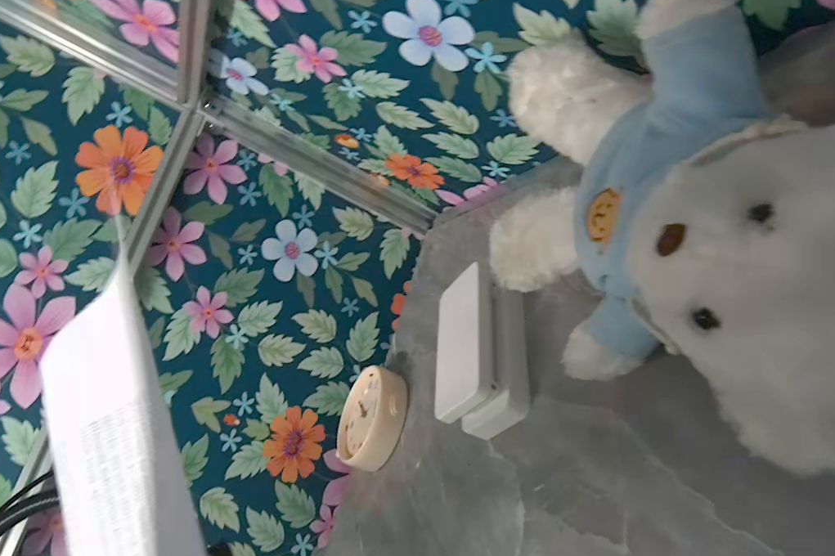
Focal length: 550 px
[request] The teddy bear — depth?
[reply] It's roughly 21.3 cm from the lens.
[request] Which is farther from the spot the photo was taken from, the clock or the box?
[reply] The clock.
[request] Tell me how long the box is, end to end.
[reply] Roughly 15.4 cm at its longest.
